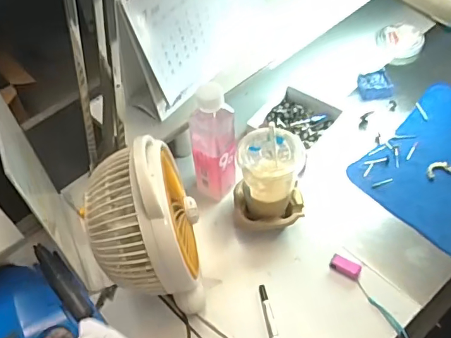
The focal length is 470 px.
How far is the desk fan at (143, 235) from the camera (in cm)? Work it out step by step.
Opposite edges: (141, 136), (153, 295)
Real size ≈ 22.1 cm
Size in pixels = √((153 - 141)² + (295 - 136)²) = 159 px
Depth = focal length × real size / size in pixels = 470 × 22.1 / 159 = 65.3 cm
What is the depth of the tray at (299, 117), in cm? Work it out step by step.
Opposite edges: (246, 131), (341, 110)
Real size ≈ 18.2 cm
Size in pixels = √((341 - 246)² + (131 - 110)²) = 97 px
Depth = focal length × real size / size in pixels = 470 × 18.2 / 97 = 88.2 cm
